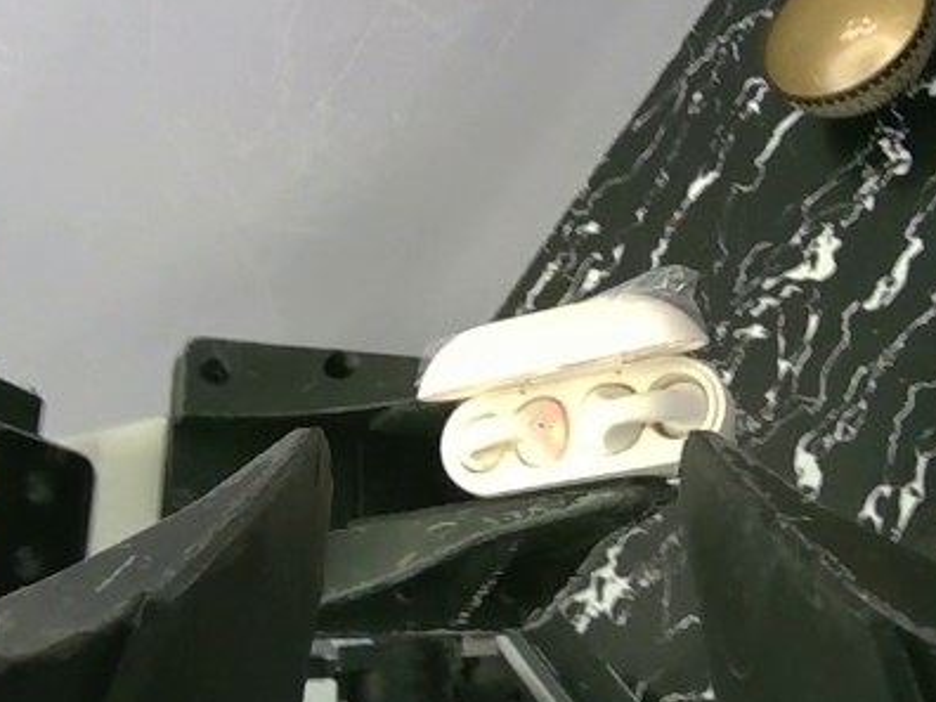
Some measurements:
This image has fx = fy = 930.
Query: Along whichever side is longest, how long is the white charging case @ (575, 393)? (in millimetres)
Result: ~63 mm
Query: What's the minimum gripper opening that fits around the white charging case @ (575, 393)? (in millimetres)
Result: ~38 mm
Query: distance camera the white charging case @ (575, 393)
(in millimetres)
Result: ~204 mm
